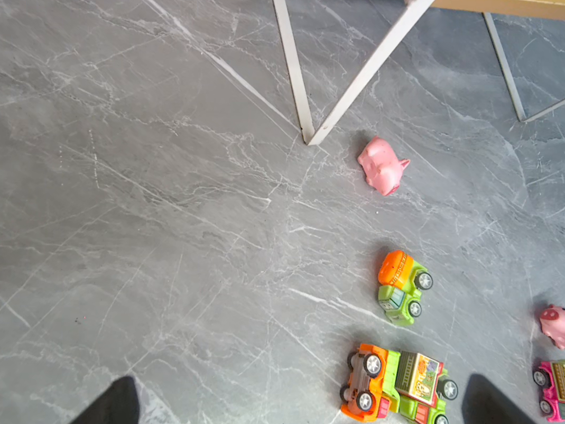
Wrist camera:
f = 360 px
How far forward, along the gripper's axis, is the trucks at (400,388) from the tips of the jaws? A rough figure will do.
11 cm
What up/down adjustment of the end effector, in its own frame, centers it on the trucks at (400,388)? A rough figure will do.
15 cm down
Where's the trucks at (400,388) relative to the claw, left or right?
right
